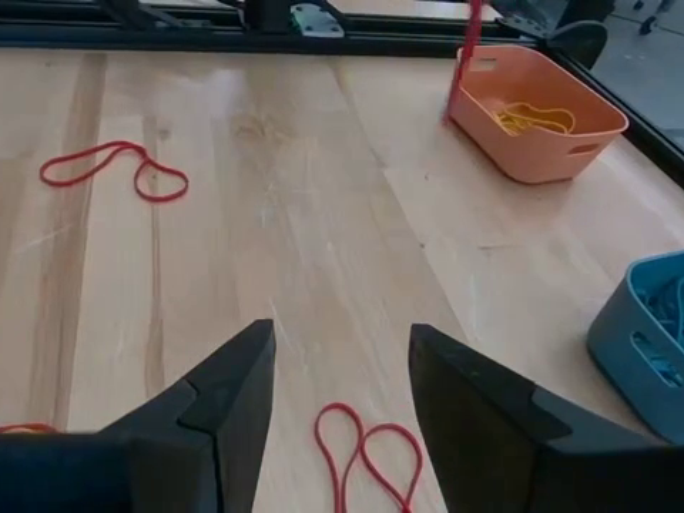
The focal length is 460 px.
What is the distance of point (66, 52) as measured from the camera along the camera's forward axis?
448 millimetres

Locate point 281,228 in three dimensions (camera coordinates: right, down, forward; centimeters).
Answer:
(-4.5, -2.0, 33.6)

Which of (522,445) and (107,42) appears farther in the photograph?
(107,42)

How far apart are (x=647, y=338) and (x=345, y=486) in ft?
0.598

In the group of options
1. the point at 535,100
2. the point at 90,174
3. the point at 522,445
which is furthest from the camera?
the point at 535,100

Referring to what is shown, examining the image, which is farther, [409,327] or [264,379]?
[409,327]

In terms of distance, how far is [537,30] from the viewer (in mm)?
646

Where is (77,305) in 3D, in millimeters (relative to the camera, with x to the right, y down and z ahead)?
(-157, 29, 261)

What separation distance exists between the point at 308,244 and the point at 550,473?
280 mm

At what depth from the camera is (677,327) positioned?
1.036 feet

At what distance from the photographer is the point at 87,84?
0.414 meters

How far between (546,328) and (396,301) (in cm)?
10.3

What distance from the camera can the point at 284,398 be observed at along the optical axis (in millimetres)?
250

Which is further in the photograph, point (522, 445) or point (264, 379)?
point (264, 379)

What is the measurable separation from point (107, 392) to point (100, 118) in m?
0.259

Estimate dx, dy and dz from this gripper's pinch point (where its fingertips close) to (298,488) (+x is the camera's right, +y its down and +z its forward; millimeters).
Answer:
(-22, 93, 111)

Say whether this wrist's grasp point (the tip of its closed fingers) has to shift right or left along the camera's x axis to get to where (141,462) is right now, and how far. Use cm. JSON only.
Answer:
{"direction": "left", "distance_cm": 1.7}

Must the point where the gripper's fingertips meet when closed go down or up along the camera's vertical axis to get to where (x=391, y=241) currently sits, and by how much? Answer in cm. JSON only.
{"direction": "up", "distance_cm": 3.0}

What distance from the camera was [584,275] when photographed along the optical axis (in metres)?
0.365

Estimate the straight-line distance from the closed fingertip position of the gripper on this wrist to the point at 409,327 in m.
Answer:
0.196

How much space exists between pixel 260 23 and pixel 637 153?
1.399 feet

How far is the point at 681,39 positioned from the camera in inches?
138.89

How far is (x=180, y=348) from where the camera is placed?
0.841 feet

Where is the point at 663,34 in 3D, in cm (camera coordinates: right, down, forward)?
(231.0, -160.3, 353.9)

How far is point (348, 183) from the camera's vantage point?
387mm

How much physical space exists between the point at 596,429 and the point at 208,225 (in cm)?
29.4

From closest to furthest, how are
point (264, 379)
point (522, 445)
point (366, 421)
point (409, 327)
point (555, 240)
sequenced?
point (522, 445), point (264, 379), point (366, 421), point (409, 327), point (555, 240)
